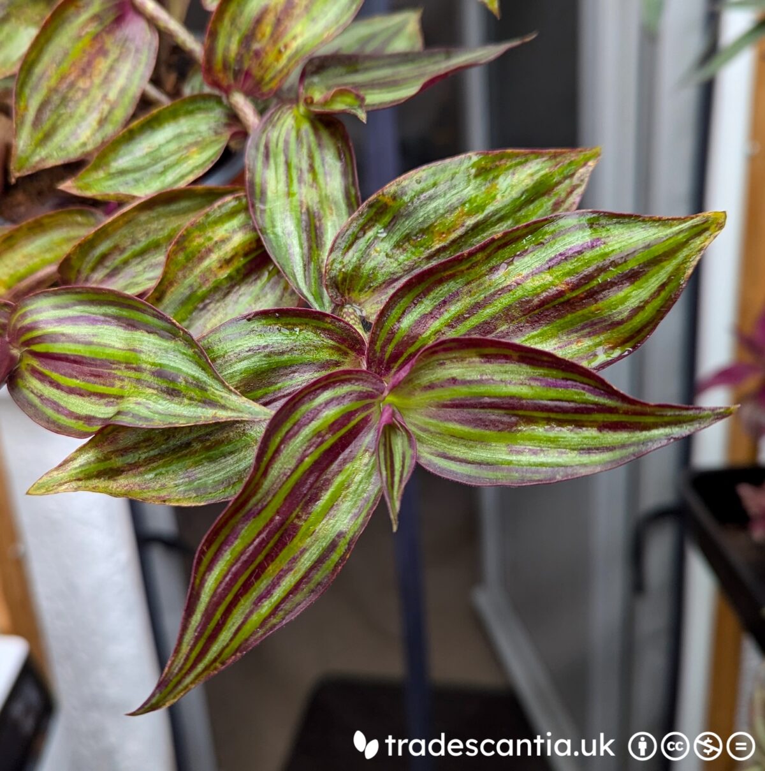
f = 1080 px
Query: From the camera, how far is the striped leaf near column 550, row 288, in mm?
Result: About 194mm
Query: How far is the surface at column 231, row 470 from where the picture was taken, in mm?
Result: About 202mm
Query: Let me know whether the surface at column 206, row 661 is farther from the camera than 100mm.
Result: Yes
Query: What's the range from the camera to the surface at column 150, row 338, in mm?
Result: About 198mm
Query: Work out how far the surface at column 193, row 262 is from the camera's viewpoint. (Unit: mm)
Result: About 211mm
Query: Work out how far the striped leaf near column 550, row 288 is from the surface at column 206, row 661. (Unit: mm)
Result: About 89mm
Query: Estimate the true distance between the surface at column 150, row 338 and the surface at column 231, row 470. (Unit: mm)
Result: About 29mm
